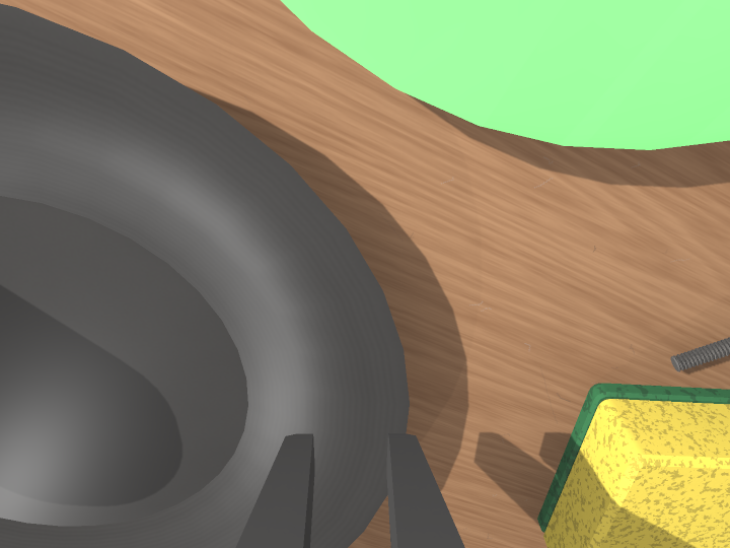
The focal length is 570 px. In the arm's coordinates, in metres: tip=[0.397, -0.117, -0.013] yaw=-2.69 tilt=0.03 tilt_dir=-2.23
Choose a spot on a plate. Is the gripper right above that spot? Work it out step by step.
Plate: pixel (170, 314)
Going straight down, the gripper lands at: (347, 357)
Offset right in the image ≈ -0.047 m
Offset up in the image ≈ 0.007 m
Image right, in the arm's axes = (cos(yaw), sin(yaw)) = (cos(-2.69), sin(-2.69)) = (-0.900, -0.436)
Image up, in the arm's axes = (-sin(yaw), cos(yaw)) = (0.436, -0.900)
Move = offset right × image right + offset up × image up = -0.047 × (-0.900, -0.436) + 0.007 × (0.436, -0.900) = (0.045, 0.014) m
Target = tip + move = (0.397, -0.117) + (0.045, 0.014) = (0.442, -0.103) m
Distance to move = √(0.045² + 0.014²) = 0.047 m
Lined up (within 0.02 m)? 0.047 ≥ 0.02, so no
